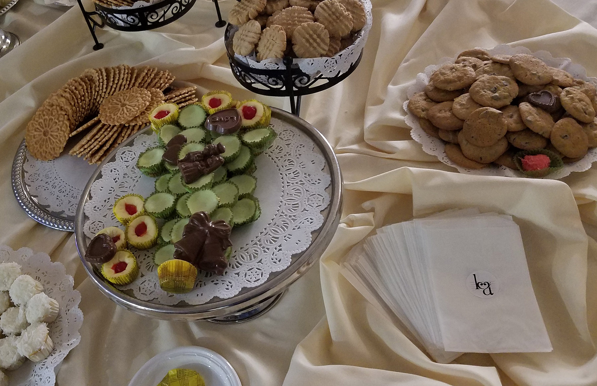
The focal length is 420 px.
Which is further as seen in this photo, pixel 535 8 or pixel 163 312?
pixel 535 8

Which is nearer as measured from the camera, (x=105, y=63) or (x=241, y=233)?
(x=241, y=233)

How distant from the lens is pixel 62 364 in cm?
72

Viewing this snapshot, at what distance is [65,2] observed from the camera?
1.28m

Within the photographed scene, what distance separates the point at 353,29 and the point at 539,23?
27.0 inches

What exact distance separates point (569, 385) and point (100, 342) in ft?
2.50

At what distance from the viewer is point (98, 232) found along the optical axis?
0.65 m

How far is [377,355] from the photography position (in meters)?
0.70

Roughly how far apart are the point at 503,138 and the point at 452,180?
184mm

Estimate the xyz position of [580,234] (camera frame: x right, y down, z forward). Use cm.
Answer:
(49, 7, 74)

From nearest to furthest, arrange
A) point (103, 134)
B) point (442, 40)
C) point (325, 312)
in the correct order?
point (325, 312) → point (103, 134) → point (442, 40)

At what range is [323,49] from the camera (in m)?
0.72

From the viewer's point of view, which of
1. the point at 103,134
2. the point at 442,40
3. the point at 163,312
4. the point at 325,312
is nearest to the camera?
the point at 163,312

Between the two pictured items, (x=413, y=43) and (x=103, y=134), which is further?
(x=413, y=43)

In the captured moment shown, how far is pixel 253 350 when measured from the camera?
28.5 inches

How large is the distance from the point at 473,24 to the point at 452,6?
0.25ft

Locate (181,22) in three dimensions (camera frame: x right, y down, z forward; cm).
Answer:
(-35, -52, 128)

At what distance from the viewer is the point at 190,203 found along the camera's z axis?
64 cm

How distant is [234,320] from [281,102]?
21.4 inches

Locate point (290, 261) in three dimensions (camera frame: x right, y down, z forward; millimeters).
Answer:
(-11, 95, 583)

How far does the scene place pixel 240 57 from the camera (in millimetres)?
774

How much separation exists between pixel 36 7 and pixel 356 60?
1.18 metres

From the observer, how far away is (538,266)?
770 millimetres
